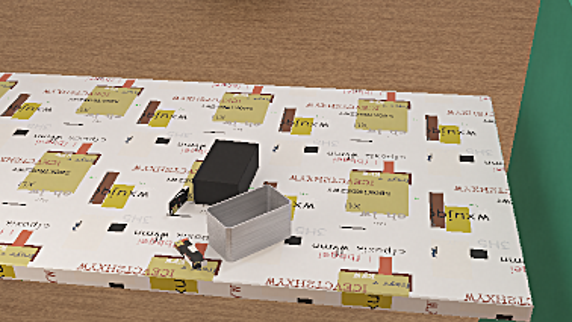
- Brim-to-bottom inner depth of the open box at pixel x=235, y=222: 5.7 cm
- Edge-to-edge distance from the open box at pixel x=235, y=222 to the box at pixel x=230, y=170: 4.2 cm
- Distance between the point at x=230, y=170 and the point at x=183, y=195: 8.3 cm
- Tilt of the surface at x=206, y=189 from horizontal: 90°
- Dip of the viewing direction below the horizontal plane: 31°
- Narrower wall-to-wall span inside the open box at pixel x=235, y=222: 5.9 cm
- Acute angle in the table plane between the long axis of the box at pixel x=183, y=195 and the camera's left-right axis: 67°
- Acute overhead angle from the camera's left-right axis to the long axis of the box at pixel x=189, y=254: 57°
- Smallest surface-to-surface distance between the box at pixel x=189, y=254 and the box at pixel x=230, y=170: 9.9 cm
